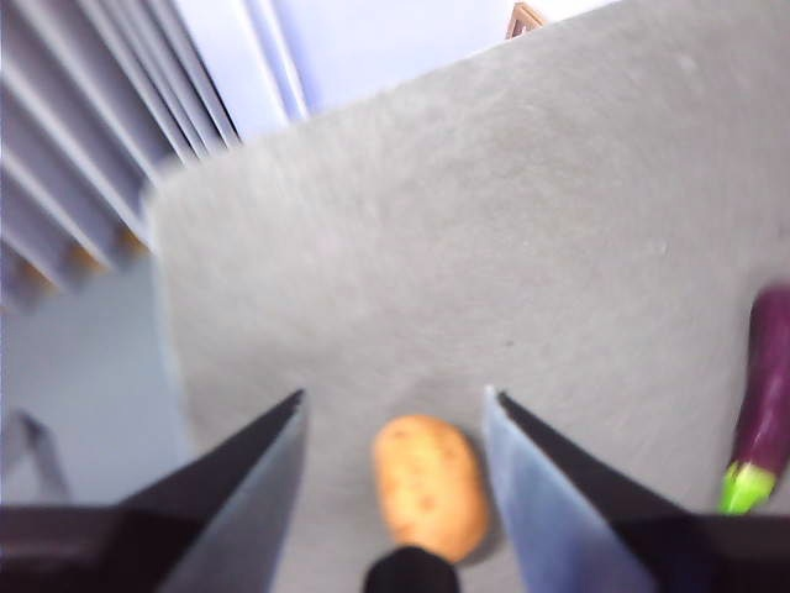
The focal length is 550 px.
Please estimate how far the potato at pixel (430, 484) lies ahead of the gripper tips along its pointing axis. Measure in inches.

Roughly 6.2 inches.

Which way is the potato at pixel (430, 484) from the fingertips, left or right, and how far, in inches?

0.6 inches to the right.

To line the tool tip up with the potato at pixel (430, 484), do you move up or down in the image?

Down.

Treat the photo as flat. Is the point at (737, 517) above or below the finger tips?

Below.

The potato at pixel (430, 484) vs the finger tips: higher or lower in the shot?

Lower.

